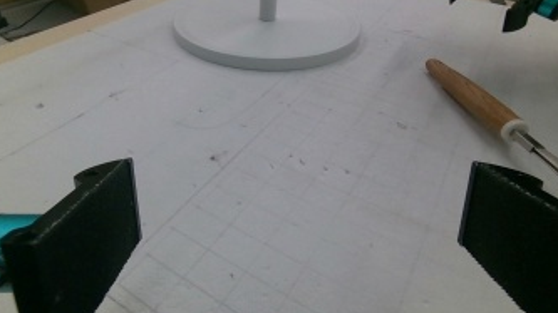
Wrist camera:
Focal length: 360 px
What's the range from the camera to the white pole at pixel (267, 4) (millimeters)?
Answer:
roughly 393 millimeters
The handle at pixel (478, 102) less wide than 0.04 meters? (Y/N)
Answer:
Y
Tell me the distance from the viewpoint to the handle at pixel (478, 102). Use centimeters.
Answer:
roughly 27.9 centimeters
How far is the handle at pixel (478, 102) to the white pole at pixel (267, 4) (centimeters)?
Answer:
roughly 23.3 centimeters
